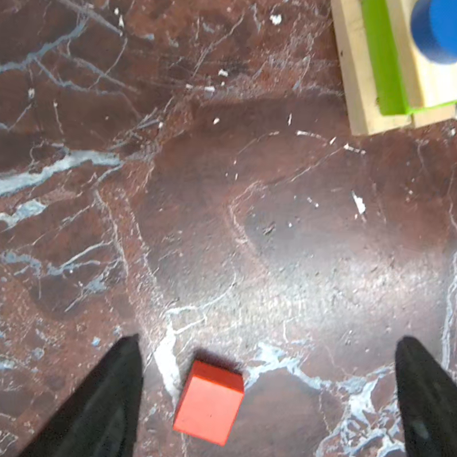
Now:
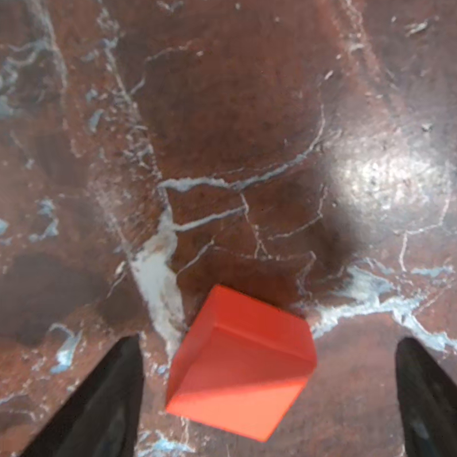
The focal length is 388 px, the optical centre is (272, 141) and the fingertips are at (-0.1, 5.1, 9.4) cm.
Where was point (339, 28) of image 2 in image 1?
[235, 235]
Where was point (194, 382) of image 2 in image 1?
[185, 411]
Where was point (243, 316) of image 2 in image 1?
[209, 374]
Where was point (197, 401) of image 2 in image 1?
[187, 421]
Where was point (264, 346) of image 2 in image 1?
[217, 386]
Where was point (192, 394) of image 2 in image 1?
[184, 418]
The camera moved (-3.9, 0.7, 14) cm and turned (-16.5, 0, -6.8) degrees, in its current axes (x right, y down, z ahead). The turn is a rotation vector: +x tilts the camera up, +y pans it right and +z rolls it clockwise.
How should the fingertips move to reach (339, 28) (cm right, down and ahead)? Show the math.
In image 1: (235, 235)
Lens distortion: small
With the camera's turn undone = (235, 235) rotated by (16.5, 0, 6.8) degrees = (232, 117)
Disparity in x = 232 - 339 = -107 px
Pixels from centre = 232 - 272 = -40 px
Depth = (focal length × move right - pixels from centre × move ahead) / disparity = (388 × (-3.9) - (-40) × 14) / (-107) = (-1513.2 - (-560)) / (-107) = -953.2 / (-107) = 8.9 cm
Right of the camera ≈ 1.5 cm
Down from the camera ≈ -2.4 cm
From the fingertips = (right, down, depth) - fingertips = (1.5, -2.4, 8.9) - (-0.1, 5.1, 9.4) = (1.6, -7.5, -0.5) cm
Would the fingertips close on that exact spot? no
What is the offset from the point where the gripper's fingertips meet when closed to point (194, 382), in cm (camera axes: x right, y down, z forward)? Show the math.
In image 1: (185, 411)
Lens distortion: small, but non-square pixels can throw off triangulation
Estimated depth ≈ 9.8 cm
Right of the camera ≈ -2.0 cm
Down from the camera ≈ 5.7 cm
From the fingertips = (right, down, depth) - fingertips = (-2.0, 5.7, 9.8) - (-0.1, 5.1, 9.4) = (-1.9, 0.6, 0.4) cm
Would the fingertips close on that exact spot? yes
